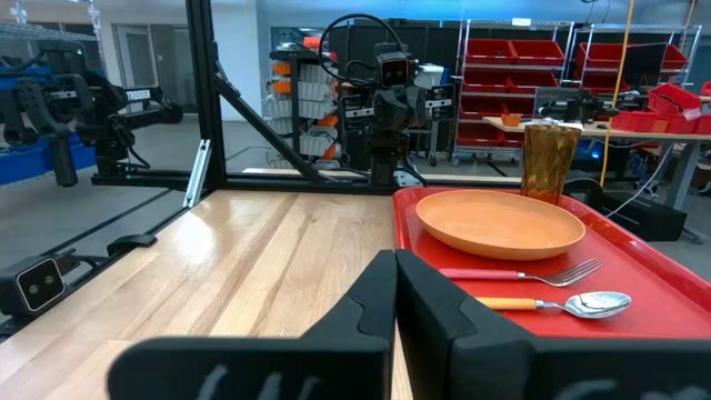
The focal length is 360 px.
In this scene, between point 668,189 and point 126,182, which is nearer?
point 126,182

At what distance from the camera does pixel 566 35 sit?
3826 mm

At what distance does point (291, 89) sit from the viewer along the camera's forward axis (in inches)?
122.33

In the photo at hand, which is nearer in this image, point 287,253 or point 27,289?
point 27,289

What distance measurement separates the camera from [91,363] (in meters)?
0.303

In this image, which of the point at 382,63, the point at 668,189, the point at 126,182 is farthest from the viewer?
the point at 668,189

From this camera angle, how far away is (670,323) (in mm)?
365

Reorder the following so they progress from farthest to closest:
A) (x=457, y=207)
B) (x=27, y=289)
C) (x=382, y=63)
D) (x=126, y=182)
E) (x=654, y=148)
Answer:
1. (x=654, y=148)
2. (x=126, y=182)
3. (x=457, y=207)
4. (x=382, y=63)
5. (x=27, y=289)

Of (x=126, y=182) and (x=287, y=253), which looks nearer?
(x=287, y=253)

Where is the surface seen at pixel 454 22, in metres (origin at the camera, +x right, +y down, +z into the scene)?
(1.043, -1.913, 3.797)

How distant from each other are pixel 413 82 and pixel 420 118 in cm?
7.4

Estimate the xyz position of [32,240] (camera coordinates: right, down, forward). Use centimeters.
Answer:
(-191.8, 22.4, 210.4)

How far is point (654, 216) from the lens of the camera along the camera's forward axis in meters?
2.538

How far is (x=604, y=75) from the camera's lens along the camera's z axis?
11.978ft

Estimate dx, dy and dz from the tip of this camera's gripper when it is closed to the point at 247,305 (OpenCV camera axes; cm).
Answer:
(-12.9, 9.2, 27.9)

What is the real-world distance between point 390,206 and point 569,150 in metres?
0.323

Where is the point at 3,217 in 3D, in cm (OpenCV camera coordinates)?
(-239.7, 9.9, 241.8)

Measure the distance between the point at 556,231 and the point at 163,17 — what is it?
5351mm

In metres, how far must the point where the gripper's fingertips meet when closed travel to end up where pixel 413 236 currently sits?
0.453

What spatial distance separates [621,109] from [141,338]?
3.130 m

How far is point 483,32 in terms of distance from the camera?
3.867m

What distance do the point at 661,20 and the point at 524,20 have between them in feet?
4.876

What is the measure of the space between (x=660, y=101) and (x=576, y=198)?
2.404 m

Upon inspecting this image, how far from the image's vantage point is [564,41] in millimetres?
3840

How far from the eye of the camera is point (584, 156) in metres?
3.022

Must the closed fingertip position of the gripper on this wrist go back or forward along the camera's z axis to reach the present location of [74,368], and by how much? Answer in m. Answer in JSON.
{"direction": "forward", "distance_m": 0.190}

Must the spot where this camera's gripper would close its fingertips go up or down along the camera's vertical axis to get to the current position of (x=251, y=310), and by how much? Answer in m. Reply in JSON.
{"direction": "down", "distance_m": 0.096}
